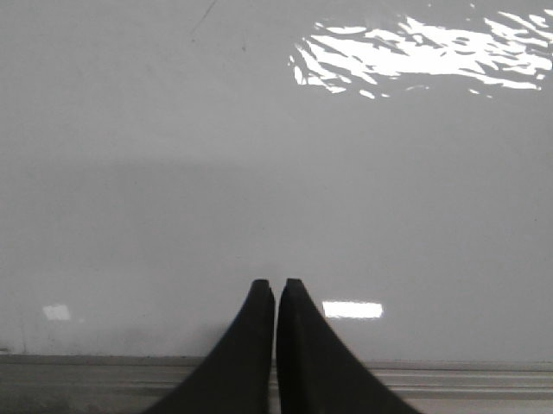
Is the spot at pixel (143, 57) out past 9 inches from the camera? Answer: no
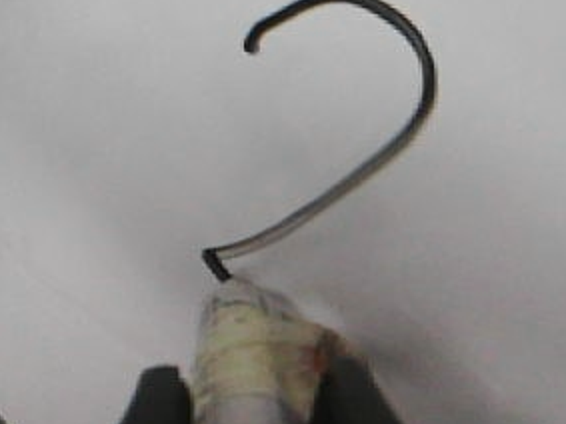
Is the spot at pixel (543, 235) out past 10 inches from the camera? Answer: no
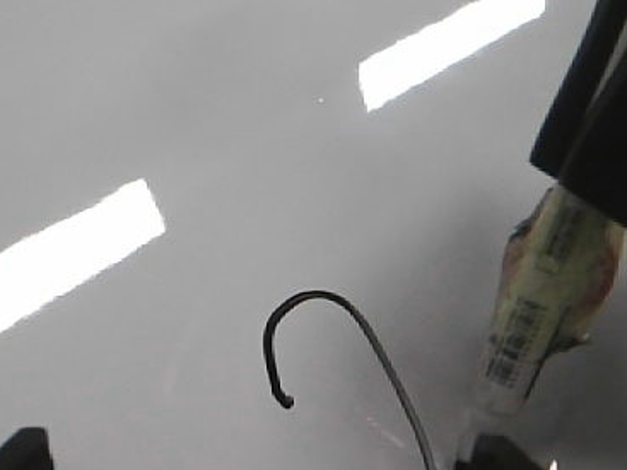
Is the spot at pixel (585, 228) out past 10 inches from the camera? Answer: no
